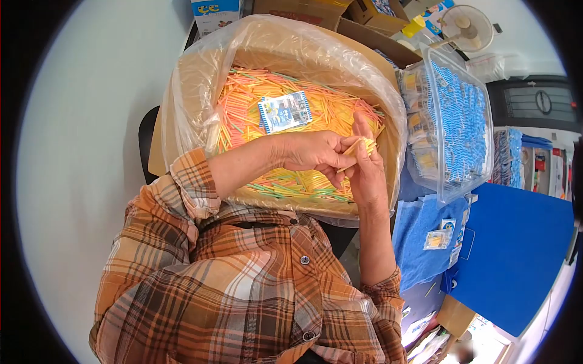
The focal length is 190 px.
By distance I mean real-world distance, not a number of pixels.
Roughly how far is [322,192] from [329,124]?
0.154 metres

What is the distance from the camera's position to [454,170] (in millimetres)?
337

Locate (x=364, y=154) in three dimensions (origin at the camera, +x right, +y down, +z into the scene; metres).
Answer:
(0.092, -0.044, 0.268)

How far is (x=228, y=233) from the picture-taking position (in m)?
0.209

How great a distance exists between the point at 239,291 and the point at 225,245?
0.209 feet

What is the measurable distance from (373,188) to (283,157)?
0.146 meters

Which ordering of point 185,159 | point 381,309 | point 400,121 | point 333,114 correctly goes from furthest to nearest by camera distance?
point 333,114, point 400,121, point 381,309, point 185,159

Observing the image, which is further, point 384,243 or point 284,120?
point 284,120

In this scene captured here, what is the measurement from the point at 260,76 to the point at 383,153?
1.062ft

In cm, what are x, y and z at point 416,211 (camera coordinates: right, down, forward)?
(30.6, 7.4, 43.6)

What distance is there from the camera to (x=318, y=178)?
402mm

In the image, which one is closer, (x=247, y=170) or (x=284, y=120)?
(x=247, y=170)

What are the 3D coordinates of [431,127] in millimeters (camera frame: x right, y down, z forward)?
(269, -119, 313)

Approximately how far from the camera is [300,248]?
23.7cm

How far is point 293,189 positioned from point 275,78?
0.777 feet

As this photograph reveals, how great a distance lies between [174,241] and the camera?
0.580 ft

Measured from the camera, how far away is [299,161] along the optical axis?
0.260 m

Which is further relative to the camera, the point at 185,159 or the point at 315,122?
the point at 315,122

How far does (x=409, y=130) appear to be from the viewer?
379 millimetres

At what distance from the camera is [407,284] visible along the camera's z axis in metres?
0.514

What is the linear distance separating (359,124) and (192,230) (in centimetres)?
31.1

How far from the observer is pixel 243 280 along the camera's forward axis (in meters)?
0.167

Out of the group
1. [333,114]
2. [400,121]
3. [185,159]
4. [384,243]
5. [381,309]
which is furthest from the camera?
[333,114]
